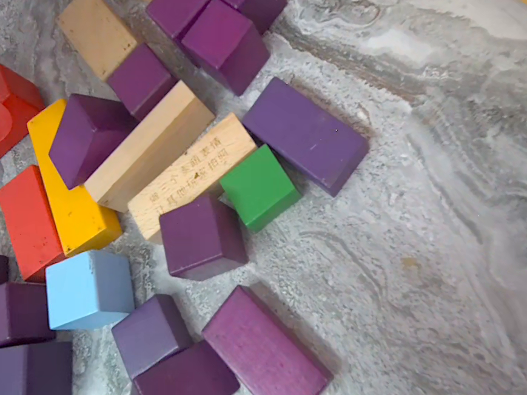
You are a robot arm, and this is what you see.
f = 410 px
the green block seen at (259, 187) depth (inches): 8.0
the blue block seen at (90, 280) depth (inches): 8.0
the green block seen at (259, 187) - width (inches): 1.2
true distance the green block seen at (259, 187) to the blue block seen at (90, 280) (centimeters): 9.5
